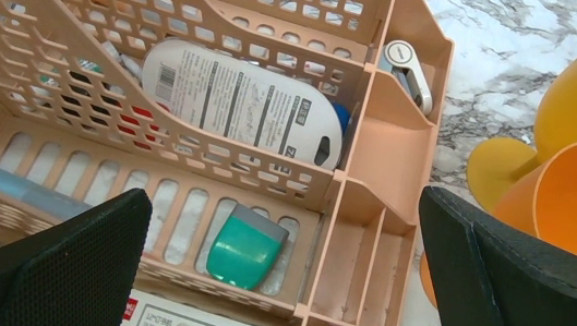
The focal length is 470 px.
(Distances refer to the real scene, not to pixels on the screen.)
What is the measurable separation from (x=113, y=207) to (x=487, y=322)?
0.093m

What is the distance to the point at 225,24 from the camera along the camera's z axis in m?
0.317

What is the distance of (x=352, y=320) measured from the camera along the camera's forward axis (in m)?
0.287

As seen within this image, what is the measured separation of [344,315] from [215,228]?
0.112 metres

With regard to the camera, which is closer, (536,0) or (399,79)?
(399,79)

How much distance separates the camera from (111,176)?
362 millimetres

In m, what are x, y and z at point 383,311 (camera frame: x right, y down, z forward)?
(0.066, 0.102, 0.330)

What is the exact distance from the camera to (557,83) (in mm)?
269

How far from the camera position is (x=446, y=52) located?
15.01 inches

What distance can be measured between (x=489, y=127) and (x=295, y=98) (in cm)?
18.8

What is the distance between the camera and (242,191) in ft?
1.188

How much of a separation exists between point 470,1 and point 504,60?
0.071 metres

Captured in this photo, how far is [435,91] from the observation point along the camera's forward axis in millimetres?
382

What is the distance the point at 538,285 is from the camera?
0.076m

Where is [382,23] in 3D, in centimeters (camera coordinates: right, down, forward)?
(7.1, -10.6, 35.1)

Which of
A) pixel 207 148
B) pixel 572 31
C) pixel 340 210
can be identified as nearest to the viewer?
pixel 207 148

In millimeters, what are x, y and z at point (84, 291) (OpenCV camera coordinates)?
(-45, 28, 107)

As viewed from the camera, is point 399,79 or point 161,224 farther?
point 399,79

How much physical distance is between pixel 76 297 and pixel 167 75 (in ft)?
0.911

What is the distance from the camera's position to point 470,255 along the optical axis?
4.16 inches

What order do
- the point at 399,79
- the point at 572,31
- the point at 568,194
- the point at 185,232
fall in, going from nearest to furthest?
the point at 568,194, the point at 185,232, the point at 399,79, the point at 572,31

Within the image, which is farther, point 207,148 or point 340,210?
point 340,210

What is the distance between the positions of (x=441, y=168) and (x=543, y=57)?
0.539ft
